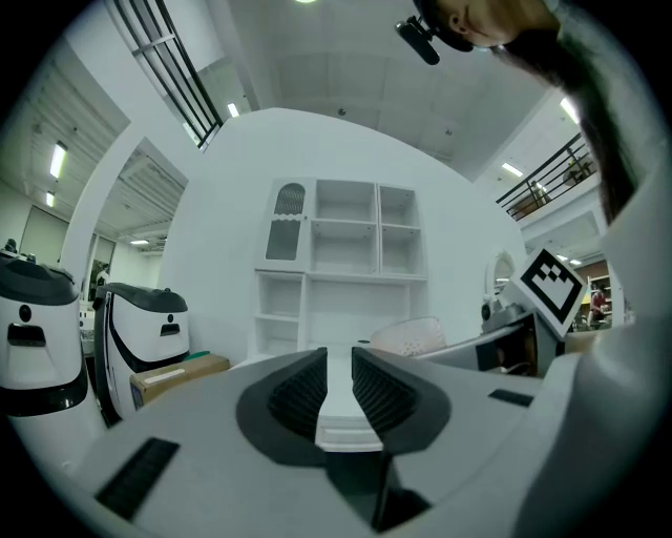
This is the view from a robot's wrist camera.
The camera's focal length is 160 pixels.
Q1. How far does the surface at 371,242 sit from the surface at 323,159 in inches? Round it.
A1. 38 inches

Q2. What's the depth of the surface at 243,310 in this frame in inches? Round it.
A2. 40 inches

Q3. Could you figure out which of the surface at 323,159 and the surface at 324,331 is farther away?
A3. the surface at 323,159

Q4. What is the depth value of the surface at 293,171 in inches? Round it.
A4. 50 inches

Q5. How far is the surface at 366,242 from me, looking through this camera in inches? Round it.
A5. 44 inches

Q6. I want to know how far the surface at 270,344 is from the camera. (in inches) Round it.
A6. 38 inches

